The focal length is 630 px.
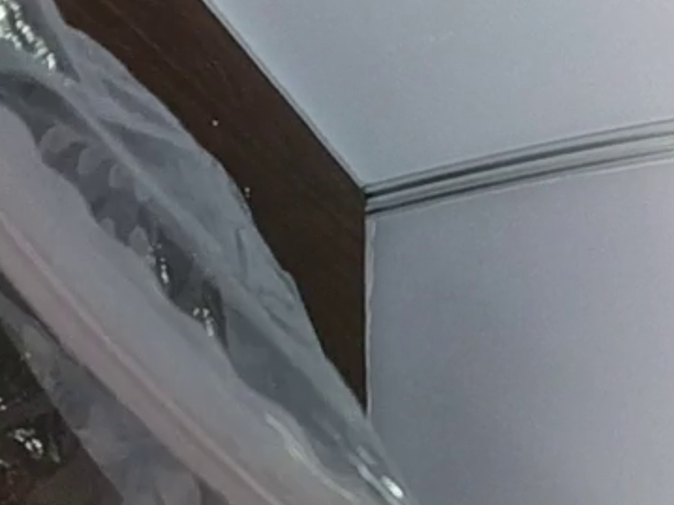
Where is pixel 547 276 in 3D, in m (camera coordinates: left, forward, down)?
(-0.221, 0.640, 0.023)

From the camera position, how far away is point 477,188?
711mm

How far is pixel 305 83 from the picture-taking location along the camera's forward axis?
60.0cm

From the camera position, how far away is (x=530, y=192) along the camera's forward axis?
693 mm

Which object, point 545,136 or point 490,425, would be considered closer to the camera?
point 490,425

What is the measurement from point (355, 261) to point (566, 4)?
1.059 feet

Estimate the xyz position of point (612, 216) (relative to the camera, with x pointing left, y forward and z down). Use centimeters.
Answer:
(-29.6, 63.9, -4.5)

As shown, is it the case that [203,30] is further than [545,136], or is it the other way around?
[545,136]

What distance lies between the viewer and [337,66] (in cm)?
58.3

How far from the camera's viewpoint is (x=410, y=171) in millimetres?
730

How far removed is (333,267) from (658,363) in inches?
12.96

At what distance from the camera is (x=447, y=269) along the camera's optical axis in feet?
2.270

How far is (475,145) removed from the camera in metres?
0.688

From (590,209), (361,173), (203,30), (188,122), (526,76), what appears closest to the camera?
(188,122)

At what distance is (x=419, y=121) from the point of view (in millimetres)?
653

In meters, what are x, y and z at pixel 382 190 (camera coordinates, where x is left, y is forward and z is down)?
(-0.052, 0.745, -0.073)

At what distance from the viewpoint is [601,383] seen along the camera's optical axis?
564mm

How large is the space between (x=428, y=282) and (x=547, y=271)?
13.1cm

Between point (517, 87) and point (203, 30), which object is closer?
point (203, 30)

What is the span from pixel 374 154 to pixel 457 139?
0.093 m

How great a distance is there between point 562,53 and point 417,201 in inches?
9.90

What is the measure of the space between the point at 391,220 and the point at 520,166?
0.547 feet

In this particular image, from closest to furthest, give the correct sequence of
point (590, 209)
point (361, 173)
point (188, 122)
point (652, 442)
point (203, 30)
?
point (188, 122)
point (203, 30)
point (652, 442)
point (590, 209)
point (361, 173)
